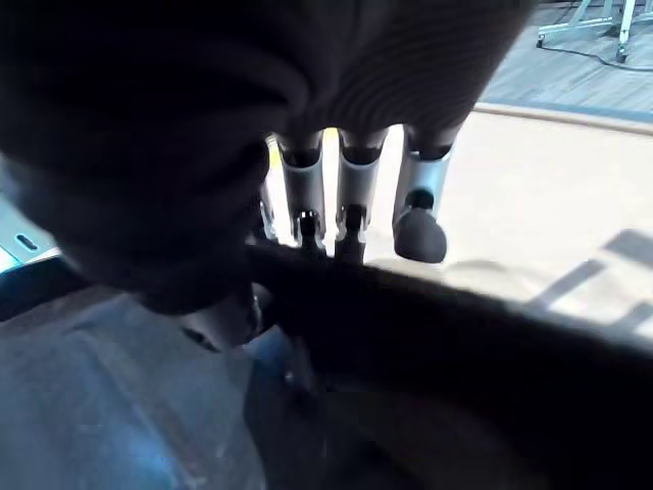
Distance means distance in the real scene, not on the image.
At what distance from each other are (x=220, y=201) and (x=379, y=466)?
0.080 meters

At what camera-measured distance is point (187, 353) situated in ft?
0.388

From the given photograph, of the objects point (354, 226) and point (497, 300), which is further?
point (354, 226)

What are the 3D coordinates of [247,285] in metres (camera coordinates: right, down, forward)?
(-0.016, 0.006, 0.082)

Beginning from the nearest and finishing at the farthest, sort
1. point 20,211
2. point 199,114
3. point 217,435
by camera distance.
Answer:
1. point 199,114
2. point 20,211
3. point 217,435

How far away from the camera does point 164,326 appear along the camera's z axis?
0.129m

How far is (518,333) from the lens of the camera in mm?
86

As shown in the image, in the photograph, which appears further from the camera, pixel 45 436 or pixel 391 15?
pixel 45 436

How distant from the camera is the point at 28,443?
0.430ft

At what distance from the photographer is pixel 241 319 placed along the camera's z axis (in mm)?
86

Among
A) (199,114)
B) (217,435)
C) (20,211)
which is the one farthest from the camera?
(217,435)

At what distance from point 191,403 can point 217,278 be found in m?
0.055

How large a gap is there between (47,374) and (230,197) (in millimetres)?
123

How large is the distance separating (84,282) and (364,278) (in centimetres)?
15.3

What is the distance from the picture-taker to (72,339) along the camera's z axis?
0.133 meters

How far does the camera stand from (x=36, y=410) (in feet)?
0.411

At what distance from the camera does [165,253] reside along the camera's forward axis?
6.8cm

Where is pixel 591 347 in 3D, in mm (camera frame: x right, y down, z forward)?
(66, 20, 76)

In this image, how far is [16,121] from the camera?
0.061 m

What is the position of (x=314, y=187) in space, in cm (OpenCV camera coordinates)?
(0.1, -2.5, 11.1)

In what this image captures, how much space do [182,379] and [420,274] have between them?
3.52 inches

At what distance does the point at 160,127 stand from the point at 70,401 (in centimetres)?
12.0

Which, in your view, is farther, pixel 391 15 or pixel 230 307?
pixel 230 307
